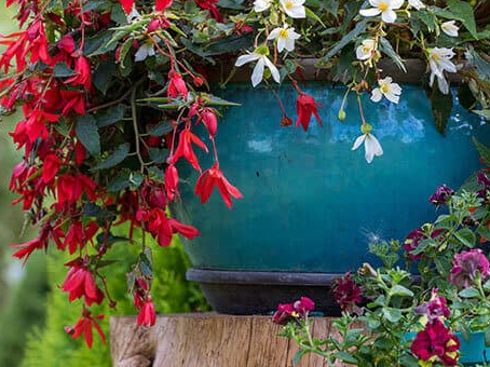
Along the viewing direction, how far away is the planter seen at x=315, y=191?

4.5 feet

